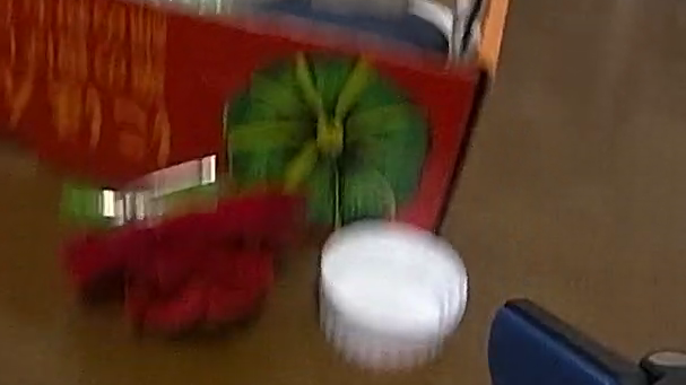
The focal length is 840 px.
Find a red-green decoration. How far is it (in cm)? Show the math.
Position in the image: (314, 125)
Edges: (243, 90), (418, 180)
Apparent span = sqrt((418 - 243)^2 + (180 - 90)^2) = 197 px
Actual span ≈ 5.5 cm
Depth = focal length * actual span / apparent span = 840 * 5.5 / 197 = 23.5 cm
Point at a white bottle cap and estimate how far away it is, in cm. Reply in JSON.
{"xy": [389, 282], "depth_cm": 21.8}
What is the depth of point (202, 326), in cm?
22.0
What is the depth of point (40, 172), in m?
0.28
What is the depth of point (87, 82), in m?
0.25
